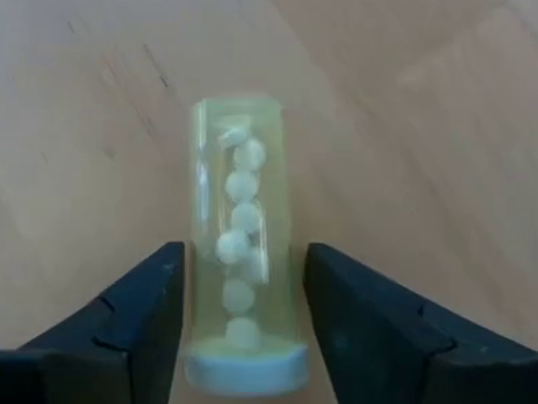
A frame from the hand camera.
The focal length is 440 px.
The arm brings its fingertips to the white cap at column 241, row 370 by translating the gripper 3 millimeters left, 11 millimeters down and 25 millimeters back.
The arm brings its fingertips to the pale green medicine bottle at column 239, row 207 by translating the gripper 2 millimeters left, 15 millimeters up and 2 millimeters back.
